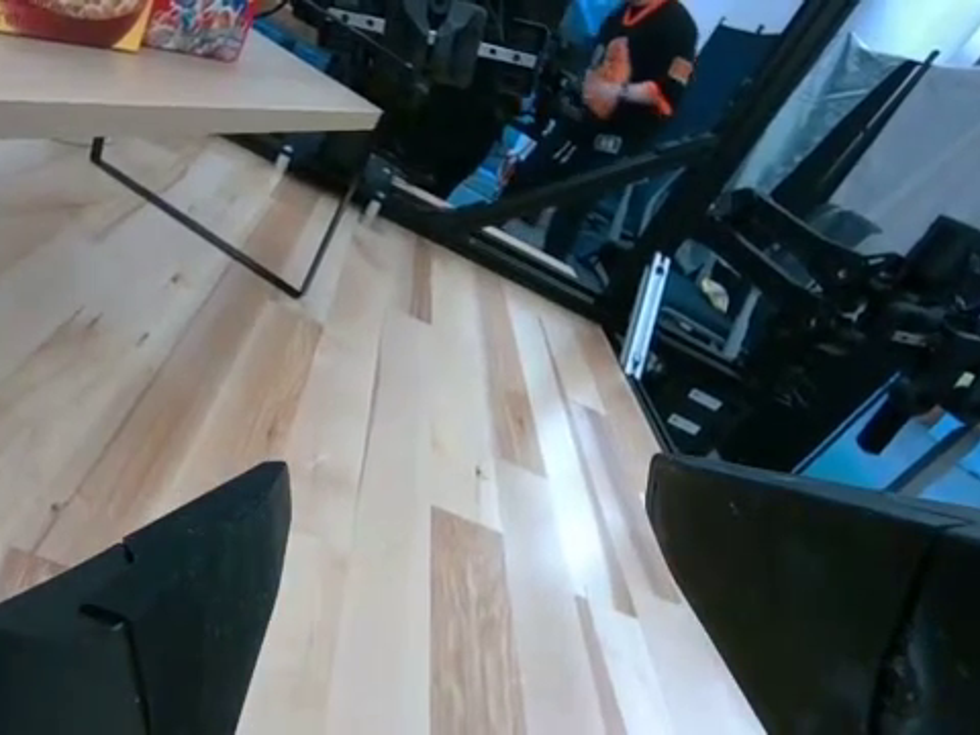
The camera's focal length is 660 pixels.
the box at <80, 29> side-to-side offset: left by 12.9 centimeters
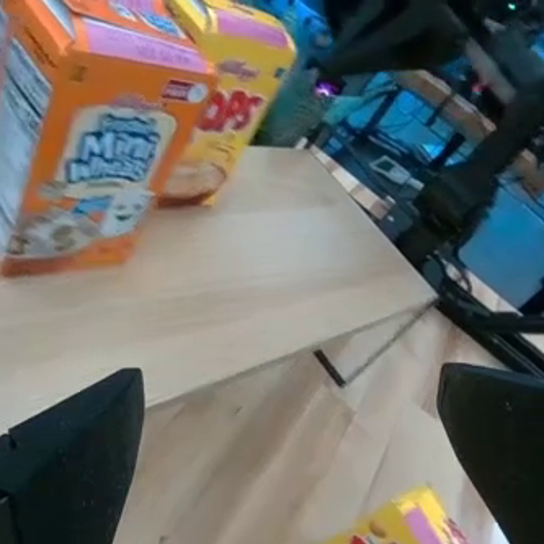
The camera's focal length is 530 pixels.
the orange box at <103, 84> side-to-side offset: left by 6.2 centimeters
